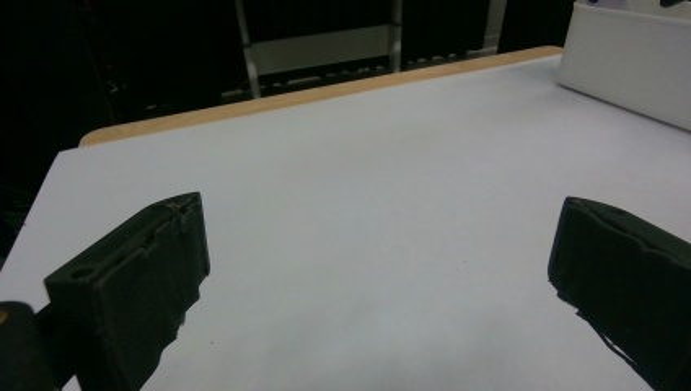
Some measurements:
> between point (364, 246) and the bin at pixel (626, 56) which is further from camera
It's the bin at pixel (626, 56).
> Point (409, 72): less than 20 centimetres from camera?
No.
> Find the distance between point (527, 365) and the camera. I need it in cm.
Somewhere near 17.2 centimetres.
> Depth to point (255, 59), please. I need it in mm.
1632 millimetres from the camera.
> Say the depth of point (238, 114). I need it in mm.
Roughly 464 millimetres.
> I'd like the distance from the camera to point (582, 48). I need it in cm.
About 40.8 centimetres.
